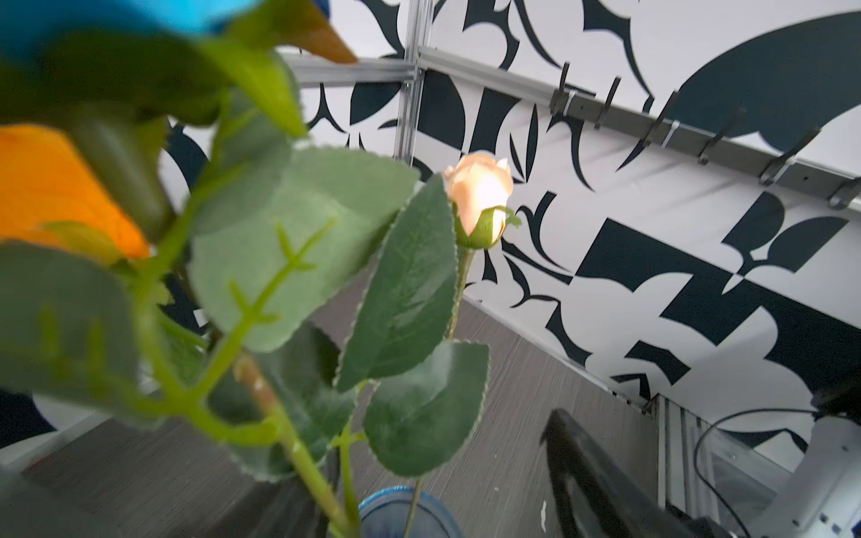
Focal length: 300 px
The TCP, moving up or down in the tool frame to center on the leaf at [318, 408], needs to go 2.6 cm up.
In the photo, the leaf at [318, 408] is found to the left of the gripper.
